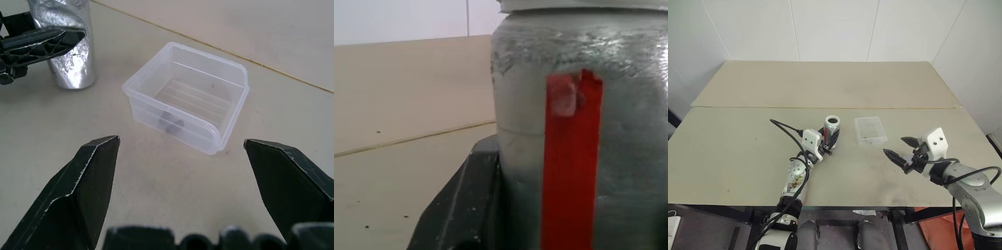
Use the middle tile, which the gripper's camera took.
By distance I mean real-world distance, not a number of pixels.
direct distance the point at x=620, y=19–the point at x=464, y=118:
24 cm.
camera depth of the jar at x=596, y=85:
6 cm.
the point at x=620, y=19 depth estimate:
6 cm.
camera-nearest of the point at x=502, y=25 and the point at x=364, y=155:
The point at x=502, y=25.
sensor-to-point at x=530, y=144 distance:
7 cm.
